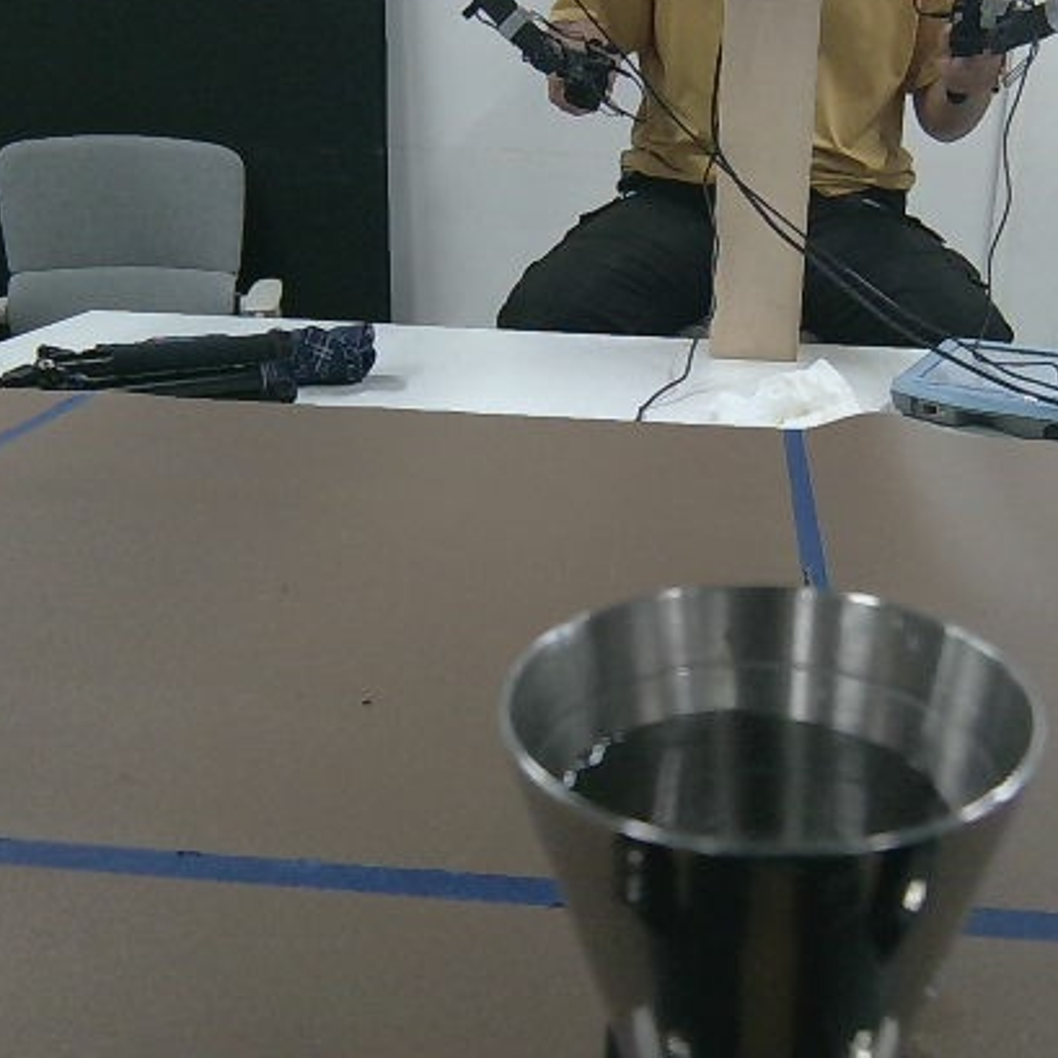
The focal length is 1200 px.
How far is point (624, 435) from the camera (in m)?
0.65
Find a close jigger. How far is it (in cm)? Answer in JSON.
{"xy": [774, 779], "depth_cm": 20.4}
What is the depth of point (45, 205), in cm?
219.1
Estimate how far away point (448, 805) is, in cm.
32.0
